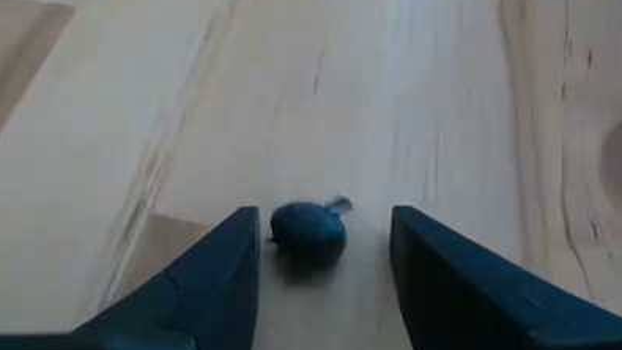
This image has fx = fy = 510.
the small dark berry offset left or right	Left by 0.2 inches
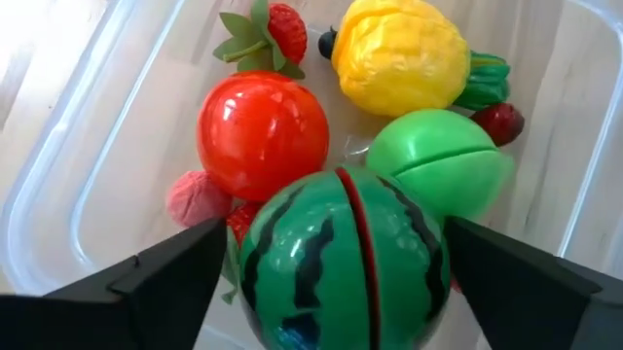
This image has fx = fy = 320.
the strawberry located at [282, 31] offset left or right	Left by 1.0 inches
